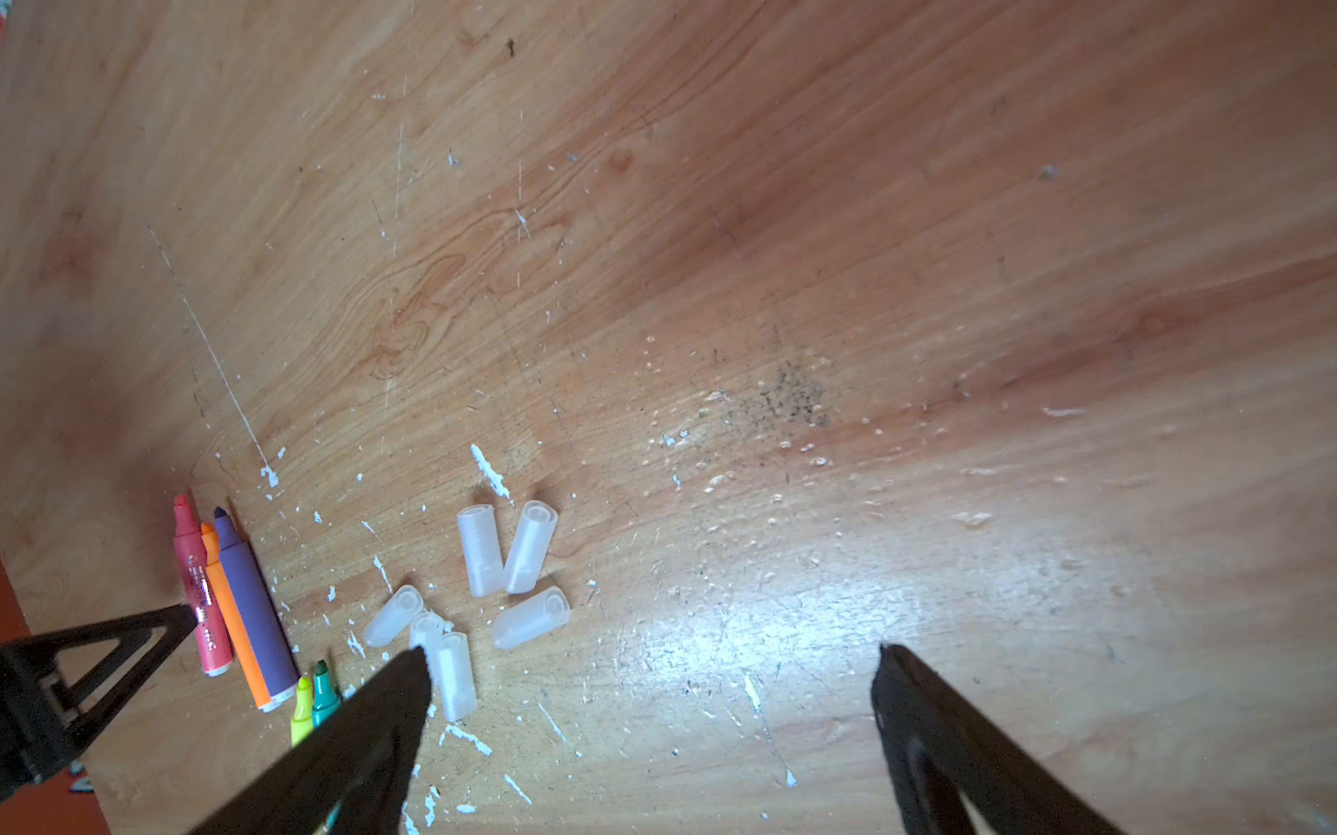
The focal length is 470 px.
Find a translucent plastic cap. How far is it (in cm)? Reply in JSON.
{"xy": [536, 529], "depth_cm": 19.8}
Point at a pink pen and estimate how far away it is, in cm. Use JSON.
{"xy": [211, 633], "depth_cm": 31.8}
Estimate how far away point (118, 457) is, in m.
0.375
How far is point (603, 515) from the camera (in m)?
0.197
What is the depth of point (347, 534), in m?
0.269
